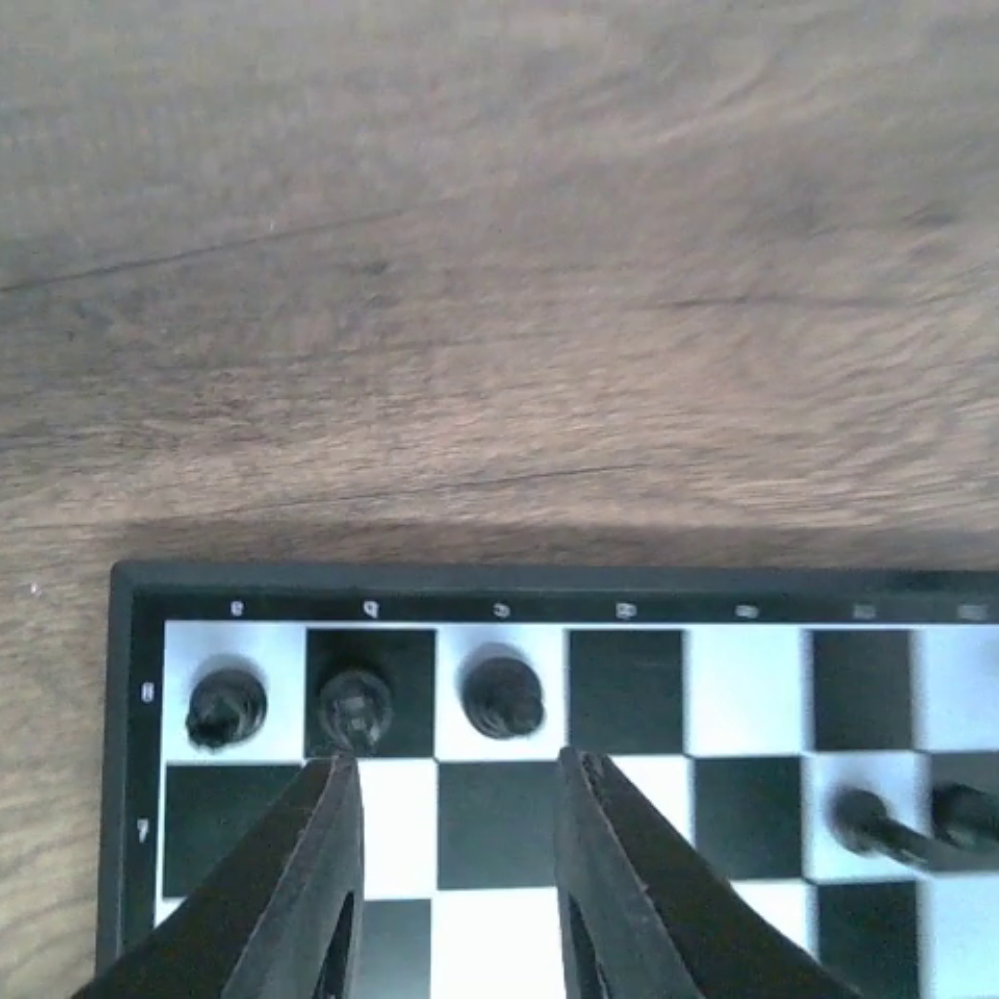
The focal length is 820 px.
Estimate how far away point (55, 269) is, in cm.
21.2
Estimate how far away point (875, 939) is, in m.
0.205
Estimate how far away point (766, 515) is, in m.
0.229
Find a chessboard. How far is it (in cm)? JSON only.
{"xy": [825, 727], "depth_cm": 20.8}
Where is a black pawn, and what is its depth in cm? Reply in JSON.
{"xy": [500, 696], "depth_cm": 18.8}
